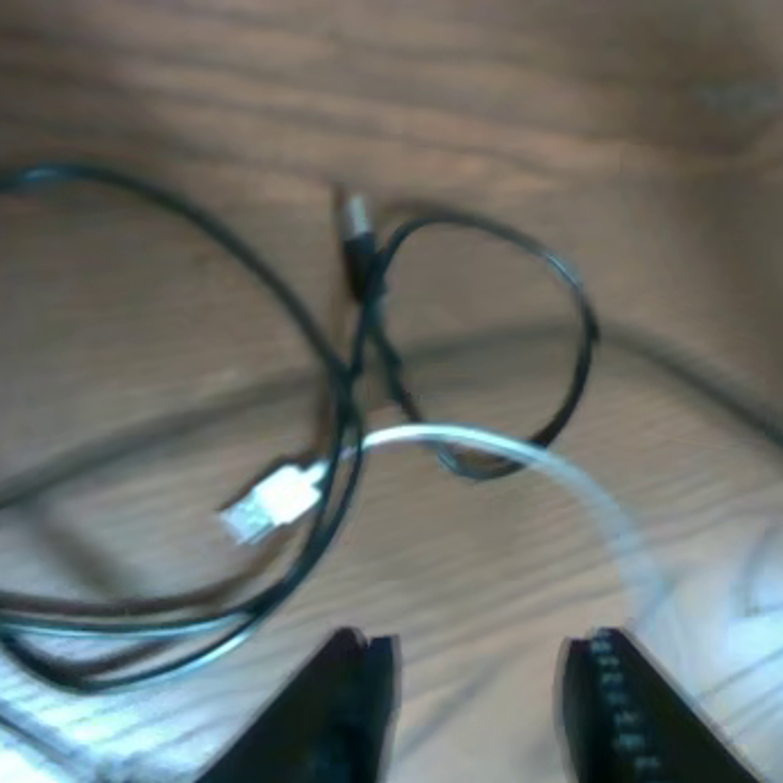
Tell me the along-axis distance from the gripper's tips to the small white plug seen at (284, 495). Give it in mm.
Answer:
129 millimetres
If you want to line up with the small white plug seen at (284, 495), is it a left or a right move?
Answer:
left
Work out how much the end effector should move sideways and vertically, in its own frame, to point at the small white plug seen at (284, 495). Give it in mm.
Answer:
left by 62 millimetres; down by 57 millimetres
